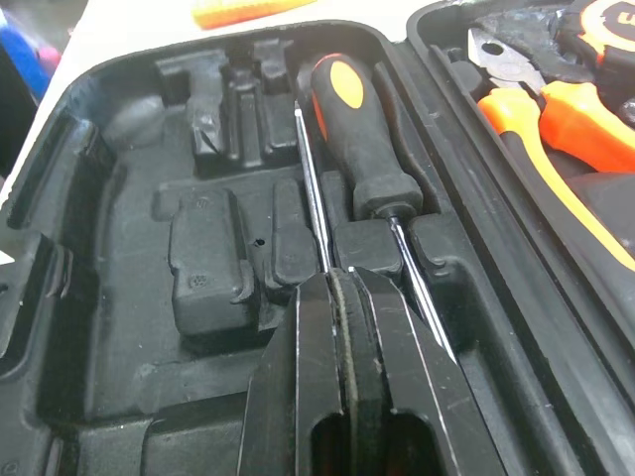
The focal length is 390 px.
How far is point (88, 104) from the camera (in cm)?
17.1
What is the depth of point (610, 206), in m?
0.115
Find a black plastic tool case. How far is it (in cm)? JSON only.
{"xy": [155, 232], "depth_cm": 14.6}
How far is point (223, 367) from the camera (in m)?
0.113
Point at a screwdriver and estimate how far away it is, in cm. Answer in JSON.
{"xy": [349, 113], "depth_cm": 14.5}
